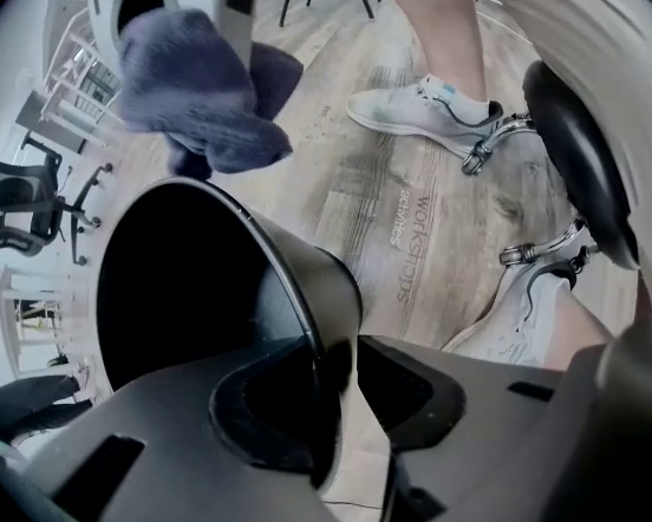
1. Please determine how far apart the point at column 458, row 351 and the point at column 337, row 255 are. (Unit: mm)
258 millimeters
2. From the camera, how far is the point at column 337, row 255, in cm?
31.3 centimeters
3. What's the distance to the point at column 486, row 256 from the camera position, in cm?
25.5 centimeters
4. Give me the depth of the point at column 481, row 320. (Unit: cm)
24.1 centimeters
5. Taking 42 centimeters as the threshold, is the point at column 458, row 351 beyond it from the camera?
No
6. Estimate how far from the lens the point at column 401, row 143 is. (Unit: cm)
30.2 centimeters
